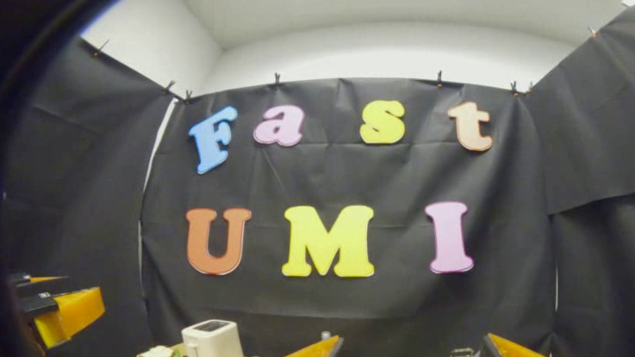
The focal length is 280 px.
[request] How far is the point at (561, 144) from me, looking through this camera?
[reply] 0.76 m
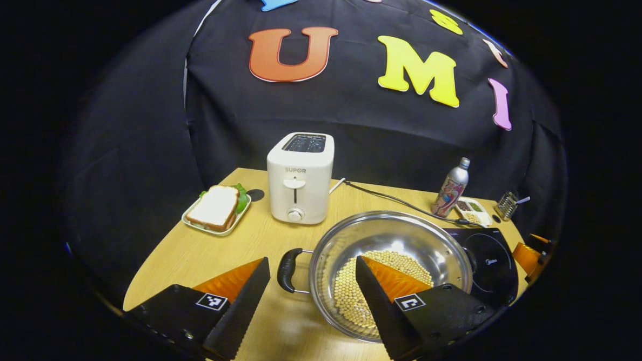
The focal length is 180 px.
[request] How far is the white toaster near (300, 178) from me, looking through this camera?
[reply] 0.29 m
